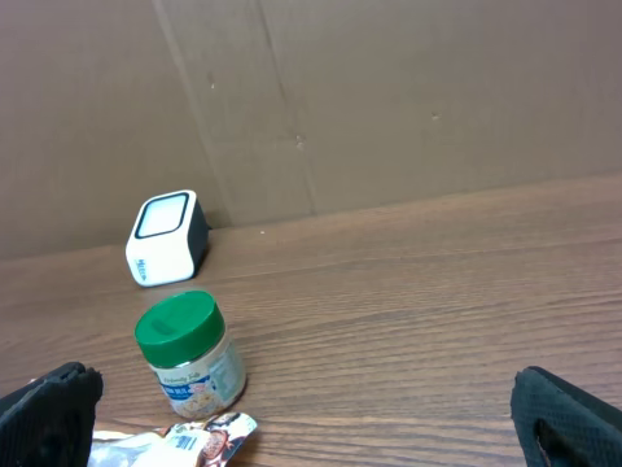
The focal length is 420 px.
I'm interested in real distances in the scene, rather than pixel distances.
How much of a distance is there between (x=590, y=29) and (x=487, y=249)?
284mm

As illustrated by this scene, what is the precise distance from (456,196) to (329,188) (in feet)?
0.60

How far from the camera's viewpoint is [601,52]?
482 millimetres

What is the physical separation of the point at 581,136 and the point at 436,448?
45.5 cm

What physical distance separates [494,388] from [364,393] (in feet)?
0.31

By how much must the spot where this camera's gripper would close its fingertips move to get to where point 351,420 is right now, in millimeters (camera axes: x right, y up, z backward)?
(29, -101, -209)

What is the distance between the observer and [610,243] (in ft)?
1.35

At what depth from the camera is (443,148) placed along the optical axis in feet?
1.88

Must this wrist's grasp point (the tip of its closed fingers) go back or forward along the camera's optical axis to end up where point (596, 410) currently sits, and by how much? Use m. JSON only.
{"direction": "back", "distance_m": 0.025}

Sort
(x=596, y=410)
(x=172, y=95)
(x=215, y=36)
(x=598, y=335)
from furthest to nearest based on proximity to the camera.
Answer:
(x=172, y=95) → (x=215, y=36) → (x=598, y=335) → (x=596, y=410)

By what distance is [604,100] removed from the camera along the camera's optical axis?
50.6 centimetres

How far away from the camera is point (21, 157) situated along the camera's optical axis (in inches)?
29.30

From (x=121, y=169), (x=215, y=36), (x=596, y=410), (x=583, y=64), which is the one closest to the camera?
(x=596, y=410)

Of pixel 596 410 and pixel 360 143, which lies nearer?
pixel 596 410

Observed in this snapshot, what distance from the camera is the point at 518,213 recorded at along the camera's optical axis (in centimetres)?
50.7

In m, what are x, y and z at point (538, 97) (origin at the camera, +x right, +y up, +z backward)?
(0.285, 0.169, -0.519)

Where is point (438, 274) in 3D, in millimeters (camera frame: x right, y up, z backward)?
(133, -42, -436)

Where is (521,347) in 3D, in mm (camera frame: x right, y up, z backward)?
(164, -88, -324)

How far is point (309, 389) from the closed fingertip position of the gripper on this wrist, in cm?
26.3

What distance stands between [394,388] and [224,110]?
45.9cm

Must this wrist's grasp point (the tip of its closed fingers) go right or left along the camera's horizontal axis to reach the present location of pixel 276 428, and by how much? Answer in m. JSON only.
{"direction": "left", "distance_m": 0.026}

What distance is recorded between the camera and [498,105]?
1.748ft

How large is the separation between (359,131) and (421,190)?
0.12 metres

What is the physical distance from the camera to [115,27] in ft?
1.93

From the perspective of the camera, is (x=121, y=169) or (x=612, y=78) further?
(x=121, y=169)

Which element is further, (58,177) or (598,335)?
(58,177)

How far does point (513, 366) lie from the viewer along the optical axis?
310 millimetres
